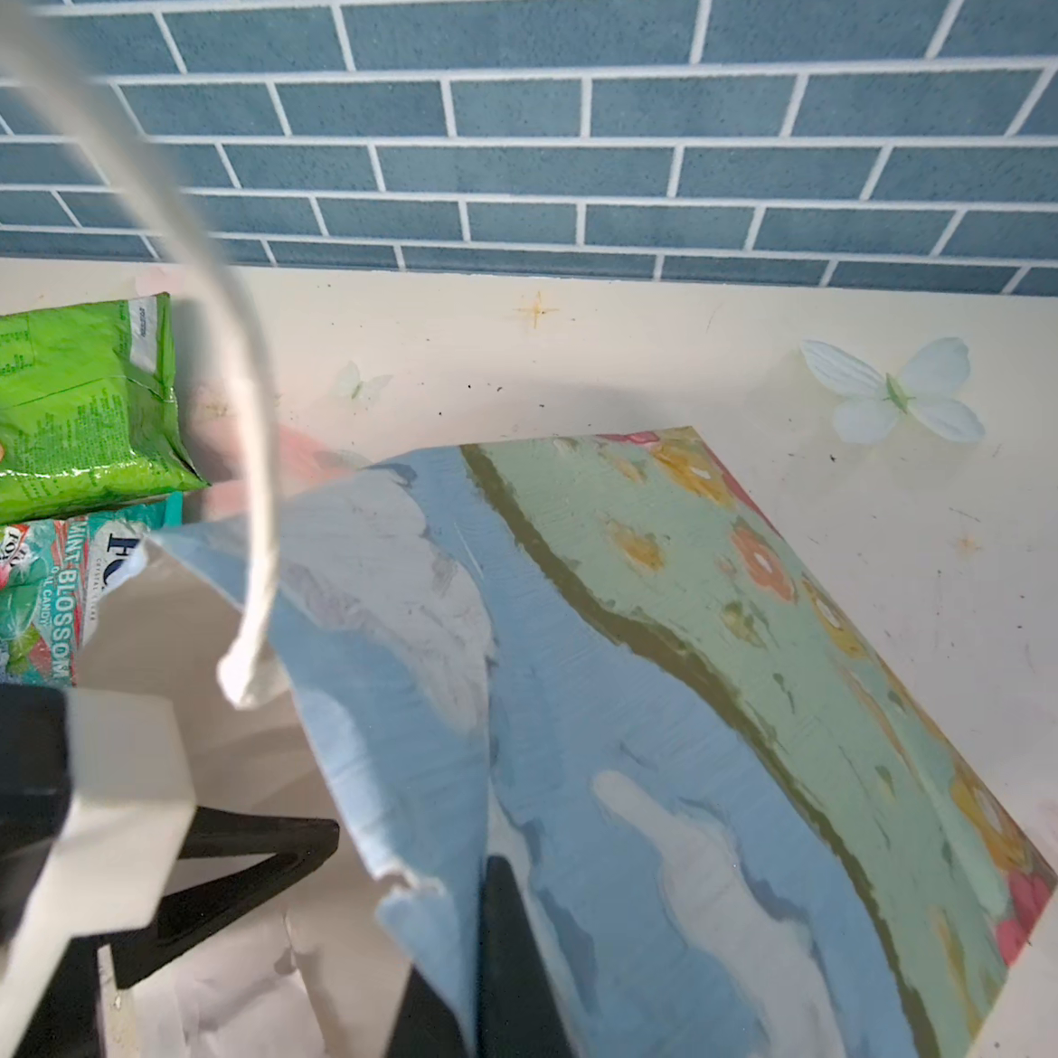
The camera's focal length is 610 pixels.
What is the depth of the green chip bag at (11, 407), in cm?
39.8
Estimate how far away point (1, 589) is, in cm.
36.7
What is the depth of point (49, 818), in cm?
9.1
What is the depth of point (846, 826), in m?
0.146
